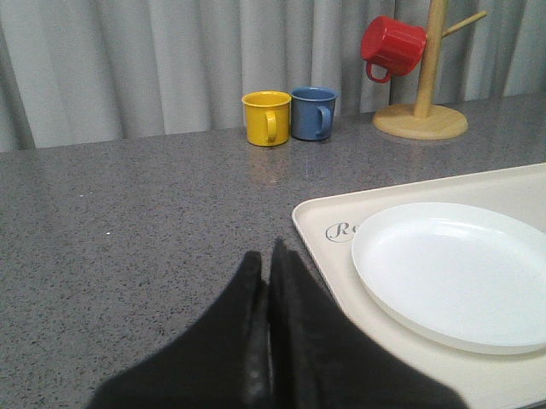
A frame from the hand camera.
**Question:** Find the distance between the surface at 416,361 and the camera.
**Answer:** That's 29.3 centimetres.

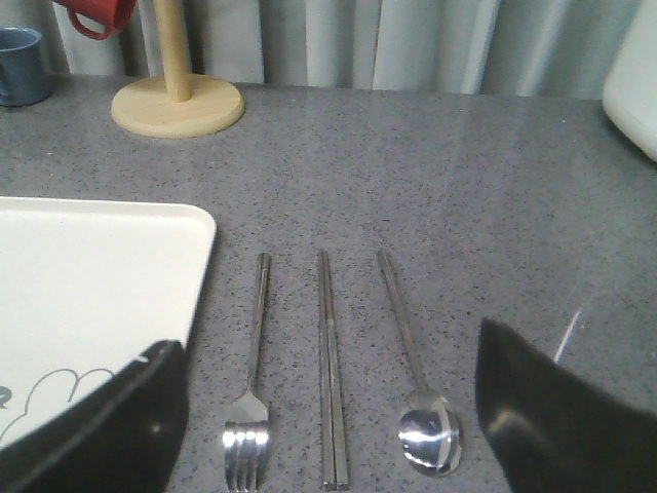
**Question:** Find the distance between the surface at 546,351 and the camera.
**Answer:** That's 34.9 centimetres.

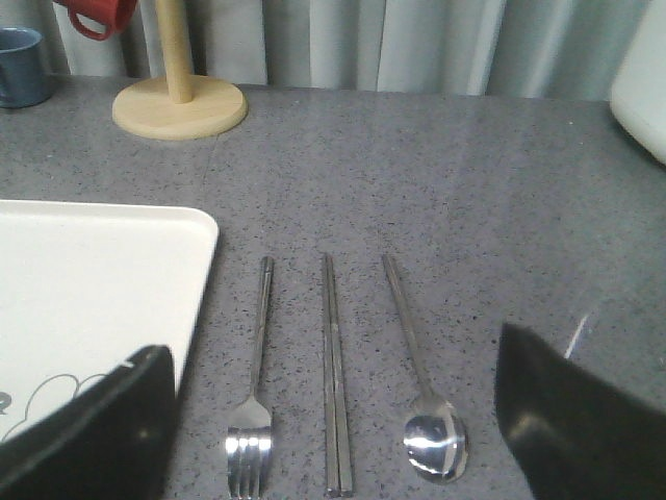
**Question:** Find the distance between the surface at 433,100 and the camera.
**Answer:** That's 66.0 centimetres.

